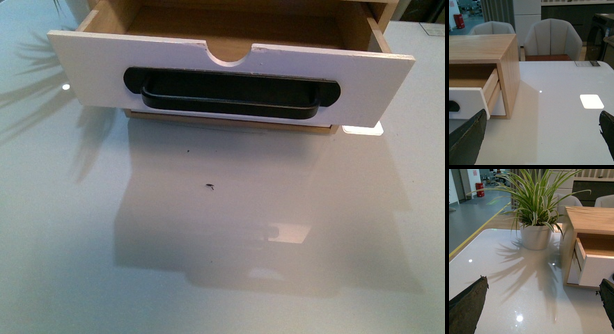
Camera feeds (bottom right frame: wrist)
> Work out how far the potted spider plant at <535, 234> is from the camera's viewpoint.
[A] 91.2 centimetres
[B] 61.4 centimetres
B
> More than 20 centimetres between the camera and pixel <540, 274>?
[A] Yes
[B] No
A
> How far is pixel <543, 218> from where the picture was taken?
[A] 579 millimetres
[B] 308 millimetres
A
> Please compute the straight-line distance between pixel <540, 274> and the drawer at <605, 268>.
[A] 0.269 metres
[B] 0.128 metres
A
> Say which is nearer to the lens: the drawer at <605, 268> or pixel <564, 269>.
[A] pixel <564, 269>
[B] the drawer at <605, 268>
B
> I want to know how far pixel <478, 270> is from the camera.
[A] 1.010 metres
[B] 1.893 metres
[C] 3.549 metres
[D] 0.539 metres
D
